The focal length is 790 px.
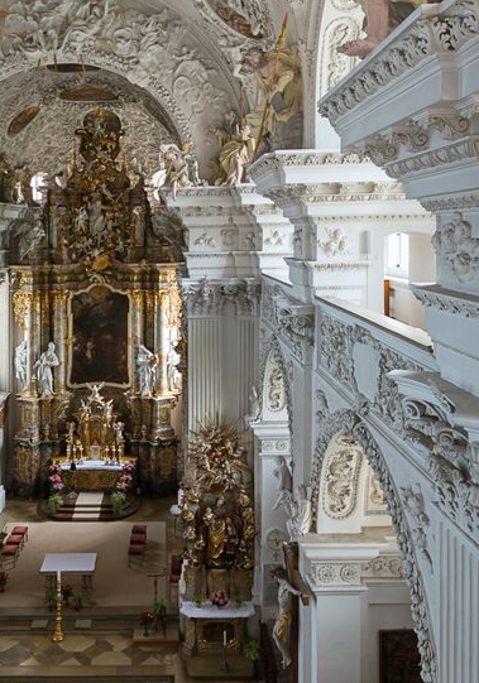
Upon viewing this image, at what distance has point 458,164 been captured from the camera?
3.99m

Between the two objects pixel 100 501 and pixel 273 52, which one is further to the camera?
pixel 100 501

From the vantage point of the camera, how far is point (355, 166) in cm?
799

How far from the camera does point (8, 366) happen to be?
24.0 meters

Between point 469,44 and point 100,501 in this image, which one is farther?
point 100,501

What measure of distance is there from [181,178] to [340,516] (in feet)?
26.6

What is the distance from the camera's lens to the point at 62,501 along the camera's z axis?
868 inches

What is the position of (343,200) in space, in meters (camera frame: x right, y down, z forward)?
(1.05, -1.45, 8.12)

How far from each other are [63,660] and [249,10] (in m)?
11.8

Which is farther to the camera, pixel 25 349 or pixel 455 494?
pixel 25 349

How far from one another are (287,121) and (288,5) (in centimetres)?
148

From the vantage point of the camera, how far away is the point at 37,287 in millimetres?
23450

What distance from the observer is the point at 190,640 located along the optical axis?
14.7 metres

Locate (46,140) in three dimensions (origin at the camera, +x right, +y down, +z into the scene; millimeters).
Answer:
(-5782, -6008, 23015)

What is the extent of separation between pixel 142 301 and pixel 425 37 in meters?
20.6

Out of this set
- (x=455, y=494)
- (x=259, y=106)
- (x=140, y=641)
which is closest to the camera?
(x=455, y=494)

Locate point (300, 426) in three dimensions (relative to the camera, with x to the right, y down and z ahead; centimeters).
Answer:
(68, 96, 914)

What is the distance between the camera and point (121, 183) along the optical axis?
76.3 feet

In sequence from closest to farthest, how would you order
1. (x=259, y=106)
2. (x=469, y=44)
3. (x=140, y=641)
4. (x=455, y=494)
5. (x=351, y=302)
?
(x=469, y=44) < (x=455, y=494) < (x=351, y=302) < (x=259, y=106) < (x=140, y=641)

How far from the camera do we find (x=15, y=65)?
1427cm

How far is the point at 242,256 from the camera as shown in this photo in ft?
48.5

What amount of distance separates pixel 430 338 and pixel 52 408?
20.1m

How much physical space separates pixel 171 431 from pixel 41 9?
13245mm
